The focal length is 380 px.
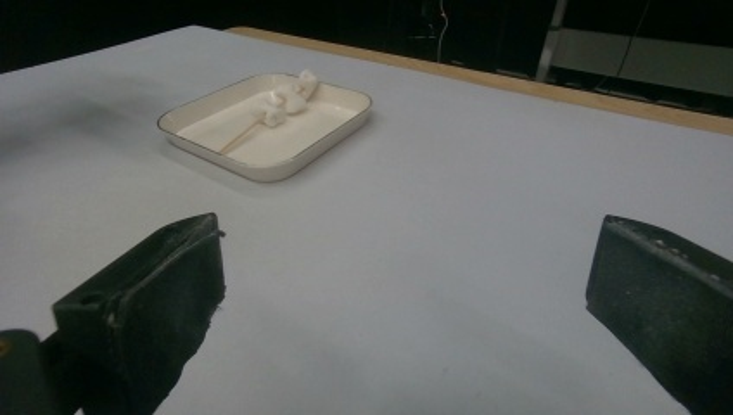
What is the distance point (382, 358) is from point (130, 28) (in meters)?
1.325

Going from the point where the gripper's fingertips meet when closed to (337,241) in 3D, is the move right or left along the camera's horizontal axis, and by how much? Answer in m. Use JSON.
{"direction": "left", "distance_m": 0.026}

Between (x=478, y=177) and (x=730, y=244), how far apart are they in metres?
0.154

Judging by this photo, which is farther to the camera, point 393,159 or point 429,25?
point 429,25

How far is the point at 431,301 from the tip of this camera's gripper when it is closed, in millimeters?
98

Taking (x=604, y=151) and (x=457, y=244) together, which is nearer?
(x=457, y=244)

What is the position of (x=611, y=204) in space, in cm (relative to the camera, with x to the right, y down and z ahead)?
(16.8, -0.3, 25.4)

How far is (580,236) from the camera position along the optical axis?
23.3cm

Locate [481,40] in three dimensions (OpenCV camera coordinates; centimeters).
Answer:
(51.9, -75.0, 166.5)

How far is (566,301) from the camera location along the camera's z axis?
196 mm

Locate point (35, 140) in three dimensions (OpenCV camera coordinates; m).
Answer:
(-0.296, -0.061, 0.335)

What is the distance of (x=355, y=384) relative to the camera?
165 mm

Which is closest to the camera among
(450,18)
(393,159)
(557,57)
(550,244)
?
(550,244)

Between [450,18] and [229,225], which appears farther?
[450,18]

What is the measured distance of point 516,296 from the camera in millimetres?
199

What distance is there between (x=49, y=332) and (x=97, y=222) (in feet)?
0.279

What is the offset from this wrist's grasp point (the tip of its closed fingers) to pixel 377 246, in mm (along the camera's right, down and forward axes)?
(-1, 15, 116)

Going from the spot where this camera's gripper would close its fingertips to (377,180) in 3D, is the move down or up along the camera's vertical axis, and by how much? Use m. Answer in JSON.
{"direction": "up", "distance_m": 0.029}

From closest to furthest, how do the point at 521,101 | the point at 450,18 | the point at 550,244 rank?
the point at 550,244, the point at 521,101, the point at 450,18

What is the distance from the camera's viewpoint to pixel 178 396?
0.162m

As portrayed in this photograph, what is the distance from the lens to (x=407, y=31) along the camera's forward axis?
1.674m

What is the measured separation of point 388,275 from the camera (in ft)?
0.693

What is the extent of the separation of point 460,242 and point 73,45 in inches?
48.80

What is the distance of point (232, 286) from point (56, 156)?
9.14 inches

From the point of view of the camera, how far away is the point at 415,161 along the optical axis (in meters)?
0.299

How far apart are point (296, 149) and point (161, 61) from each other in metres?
0.319

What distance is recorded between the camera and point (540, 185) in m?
0.273
